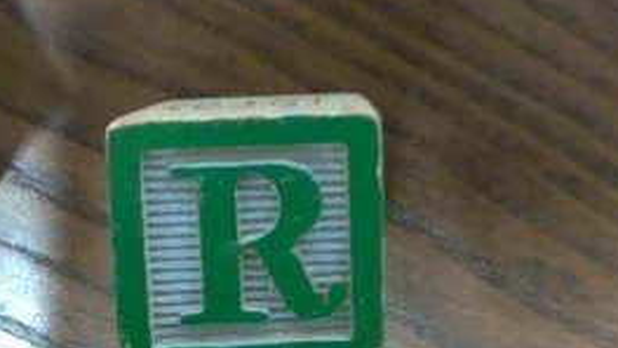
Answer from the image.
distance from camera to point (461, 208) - 11.6 cm
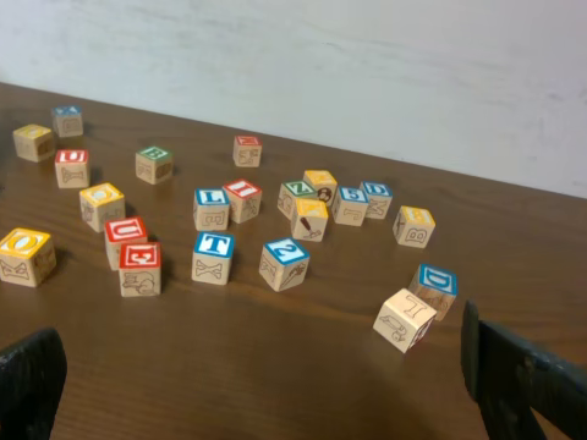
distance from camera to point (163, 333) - 27.4 cm
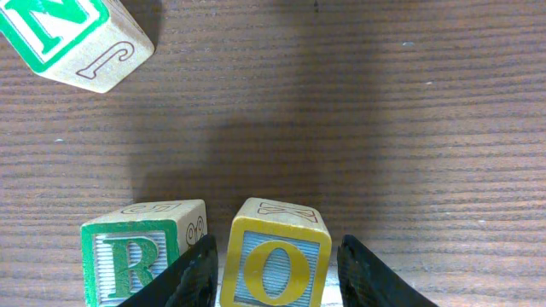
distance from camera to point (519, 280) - 10.9 cm
